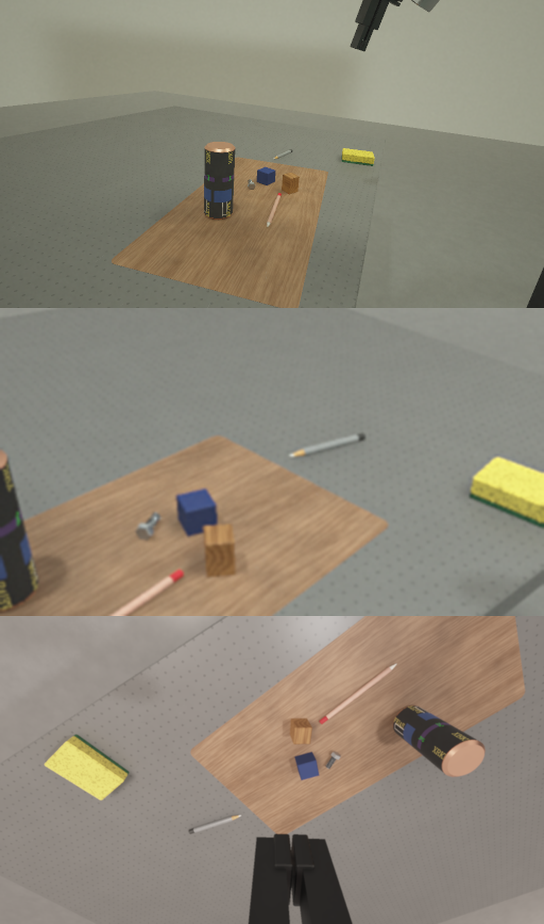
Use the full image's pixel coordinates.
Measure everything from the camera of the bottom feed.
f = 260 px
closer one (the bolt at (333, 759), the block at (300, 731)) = block
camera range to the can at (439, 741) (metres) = 0.333
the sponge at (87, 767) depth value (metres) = 0.390
